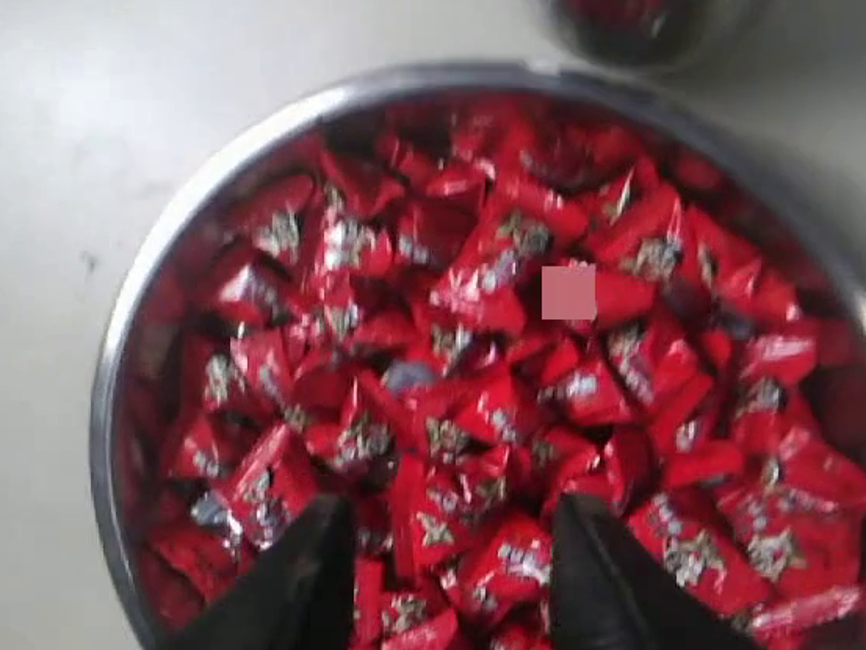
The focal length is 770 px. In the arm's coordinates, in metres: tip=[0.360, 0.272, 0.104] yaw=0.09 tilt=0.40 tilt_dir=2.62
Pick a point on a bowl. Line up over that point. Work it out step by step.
Bowl: at (865, 400)
Where the gripper would land: (570, 414)
Gap right in the picture ≈ 0.072 m
Gap up in the picture ≈ 0.011 m
Picture right, in the arm's axes = (cos(yaw), sin(yaw)) = (cos(0.09), sin(0.09)) = (0.996, 0.090)
Picture up, in the arm's axes = (-sin(yaw), cos(yaw)) = (-0.090, 0.996)
Move = gap right × picture right + gap up × picture up = 0.072 × (0.996, 0.090) + 0.011 × (-0.090, 0.996) = (0.071, 0.017) m
Target = tip + move = (0.360, 0.272) + (0.071, 0.017) = (0.431, 0.289) m
Distance to move = √(0.071² + 0.017²) = 0.073 m
Lined up before the move (within 0.02 m)? 0.073 ≥ 0.02, so no
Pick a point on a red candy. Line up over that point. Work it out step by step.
Red candy: at (368, 353)
Where the gripper would land: (570, 414)
Gap right in the picture ≈ -0.062 m
Gap up in the picture ≈ 0.013 m
Picture right, in the arm's axes = (cos(yaw), sin(yaw)) = (cos(0.09), sin(0.09)) = (0.996, 0.090)
Picture up, in the arm's axes = (-sin(yaw), cos(yaw)) = (-0.090, 0.996)
Move = gap right × picture right + gap up × picture up = -0.062 × (0.996, 0.090) + 0.013 × (-0.090, 0.996) = (-0.063, 0.007) m
Target = tip + move = (0.360, 0.272) + (-0.063, 0.007) = (0.297, 0.279) m
Distance to move = √((-0.063)² + 0.007²) = 0.063 m
Lined up before the move (within 0.02 m)? 0.063 ≥ 0.02, so no
